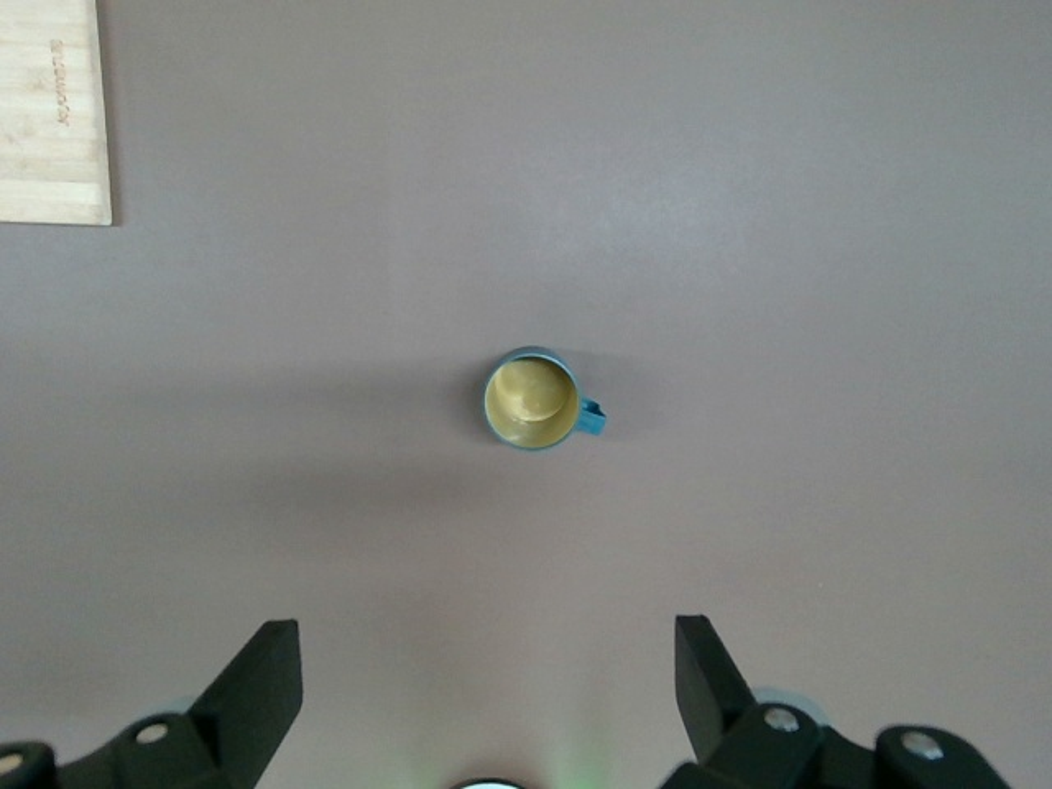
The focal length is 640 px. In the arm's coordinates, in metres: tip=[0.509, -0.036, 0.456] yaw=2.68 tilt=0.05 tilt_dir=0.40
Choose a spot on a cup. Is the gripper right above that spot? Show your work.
Cup: pixel (535, 403)
Spot straight below the gripper: (529, 387)
Error right in the picture ≈ 0.006 m
Error up in the picture ≈ -0.015 m
Picture right, in the arm's axes = (cos(yaw), sin(yaw)) = (cos(2.68), sin(2.68)) = (-0.895, 0.445)
Picture up, in the arm's axes = (-sin(yaw), cos(yaw)) = (-0.445, -0.895)
Move = error right × picture right + error up × picture up = 0.006 × (-0.895, 0.445) + (-0.015) × (-0.445, -0.895) = (0.001, 0.016) m
Target = tip + move = (0.509, -0.036) + (0.001, 0.016) = (0.510, -0.020) m
Length of the move = √(0.001² + 0.016²) = 0.016 m
Lined up (within 0.02 m)? 0.016 < 0.02, so yes
